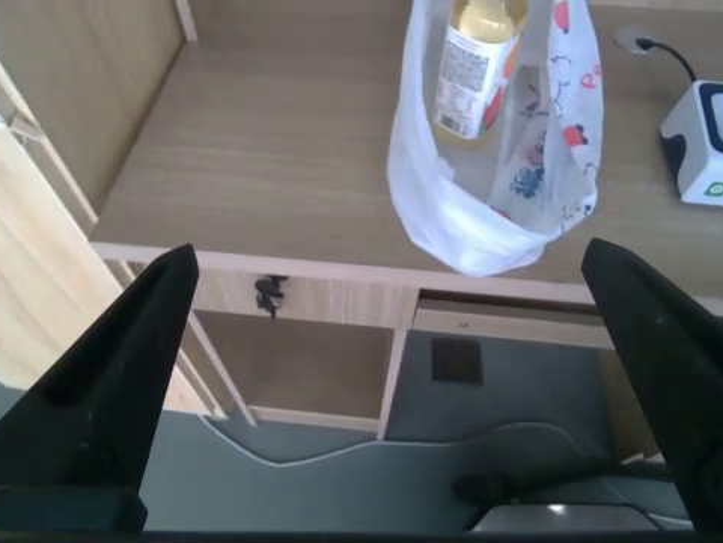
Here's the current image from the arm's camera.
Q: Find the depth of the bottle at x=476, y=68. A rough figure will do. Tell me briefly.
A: In camera coordinates, the bottle at x=476, y=68 has a depth of 48 centimetres.
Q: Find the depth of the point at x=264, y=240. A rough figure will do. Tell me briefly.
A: In camera coordinates, the point at x=264, y=240 has a depth of 48 centimetres.
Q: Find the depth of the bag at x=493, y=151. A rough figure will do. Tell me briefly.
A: In camera coordinates, the bag at x=493, y=151 has a depth of 55 centimetres.
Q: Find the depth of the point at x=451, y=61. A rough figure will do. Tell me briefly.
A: In camera coordinates, the point at x=451, y=61 has a depth of 49 centimetres.
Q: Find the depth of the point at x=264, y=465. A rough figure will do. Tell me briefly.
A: In camera coordinates, the point at x=264, y=465 has a depth of 105 centimetres.
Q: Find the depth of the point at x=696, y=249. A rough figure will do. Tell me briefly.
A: In camera coordinates, the point at x=696, y=249 has a depth of 49 centimetres.
